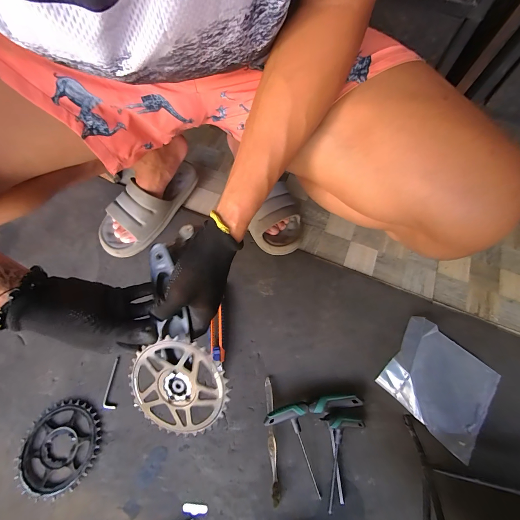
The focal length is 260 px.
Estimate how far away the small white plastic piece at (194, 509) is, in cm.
41.4
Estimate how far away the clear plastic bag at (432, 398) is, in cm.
48.4
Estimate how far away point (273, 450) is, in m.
0.441
